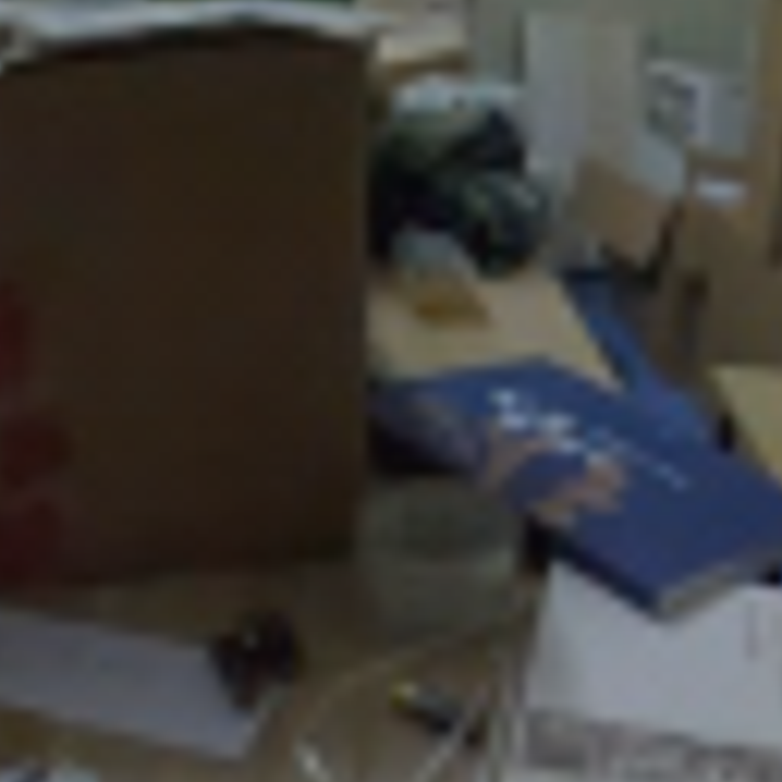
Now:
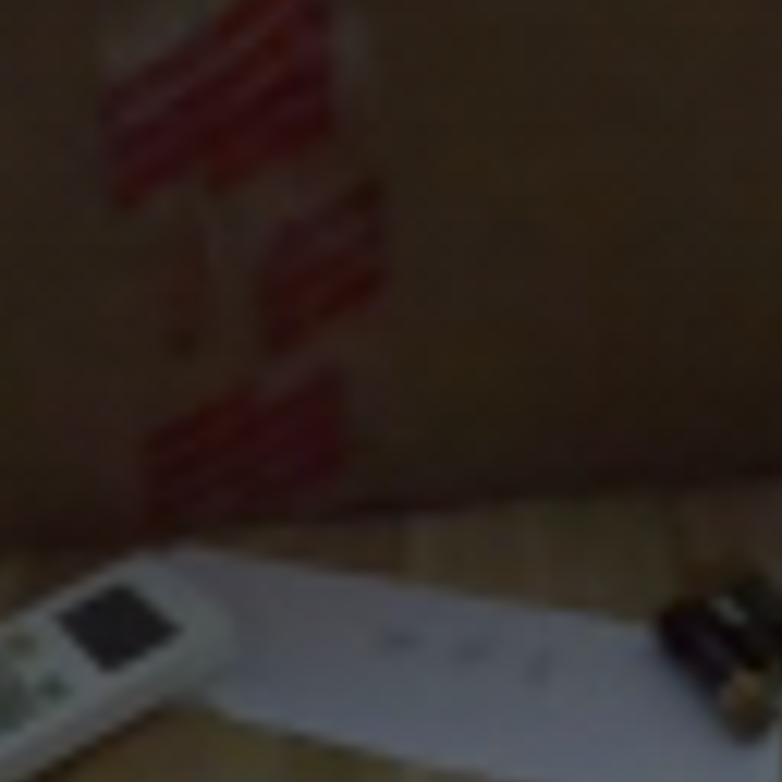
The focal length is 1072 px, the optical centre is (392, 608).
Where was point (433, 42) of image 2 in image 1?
[83, 321]
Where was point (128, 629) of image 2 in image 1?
out of view
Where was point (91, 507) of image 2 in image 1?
out of view
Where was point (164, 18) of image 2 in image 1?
out of view
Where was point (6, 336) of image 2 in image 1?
out of view
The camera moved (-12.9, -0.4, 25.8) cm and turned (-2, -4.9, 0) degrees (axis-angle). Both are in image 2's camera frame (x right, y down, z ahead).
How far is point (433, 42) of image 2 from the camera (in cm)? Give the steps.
Same point in image 1: (83, 321)
Lens distortion: too large to triangulate
Depth by eye ≈ 28.4 cm
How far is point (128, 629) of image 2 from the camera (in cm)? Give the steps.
Same point in image 1: out of view, so can't triangulate
Depth by eye ≈ 31.6 cm
